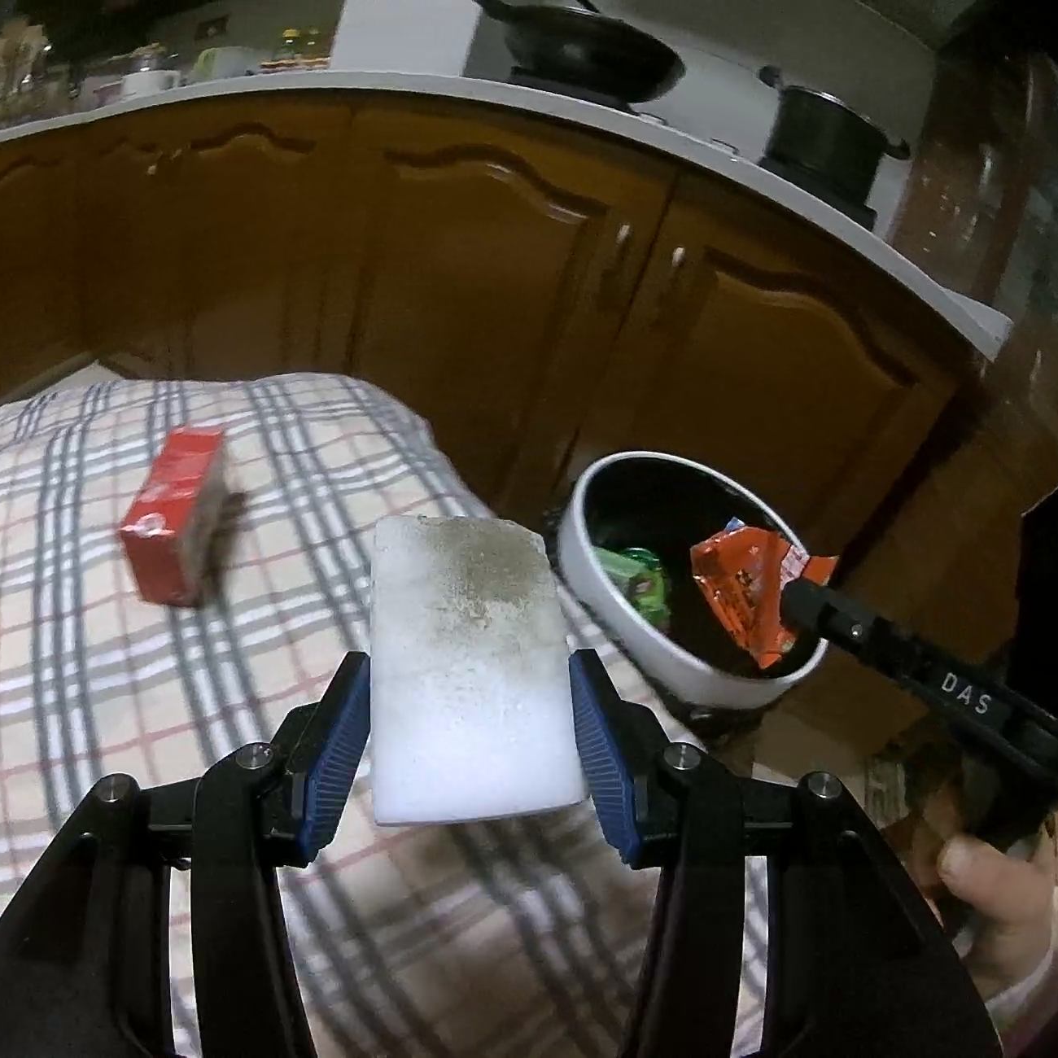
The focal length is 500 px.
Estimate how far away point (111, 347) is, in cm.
104.0
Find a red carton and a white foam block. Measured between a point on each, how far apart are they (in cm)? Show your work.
Red carton: pixel (172, 519), depth ≈ 18.7 cm
White foam block: pixel (470, 696), depth ≈ 10.6 cm
Gap in the image plane ≈ 13.2 cm
Depth gap = 18.7 - 10.6 = 8.1 cm
Straight-line distance = √(gap in the image plane² + depth gap²) = √(13.2² + 8.1²) = 15.5 cm
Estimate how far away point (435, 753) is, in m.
0.097
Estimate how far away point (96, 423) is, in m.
0.277
